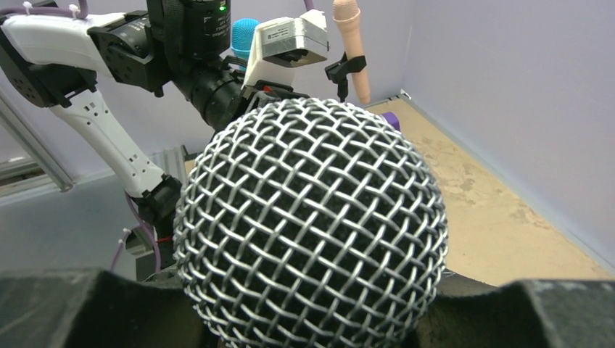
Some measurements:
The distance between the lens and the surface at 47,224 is 74 cm.
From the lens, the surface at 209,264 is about 6 cm away.
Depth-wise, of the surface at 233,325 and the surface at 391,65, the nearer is the surface at 233,325.
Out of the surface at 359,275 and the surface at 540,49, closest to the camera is the surface at 359,275.
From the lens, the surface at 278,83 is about 28 cm away.
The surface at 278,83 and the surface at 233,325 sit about 25 cm from each other.
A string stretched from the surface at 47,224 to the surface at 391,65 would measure 104 cm.
